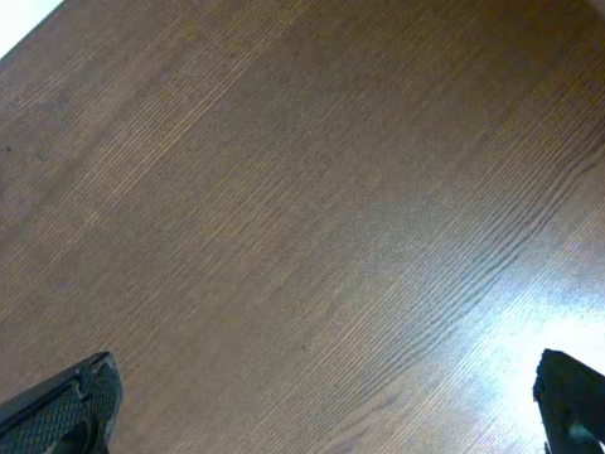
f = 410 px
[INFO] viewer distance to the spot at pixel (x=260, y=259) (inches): 13.2
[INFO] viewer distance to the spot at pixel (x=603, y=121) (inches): 13.8
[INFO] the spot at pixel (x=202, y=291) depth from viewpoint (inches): 13.1
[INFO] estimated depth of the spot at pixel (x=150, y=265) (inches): 13.0
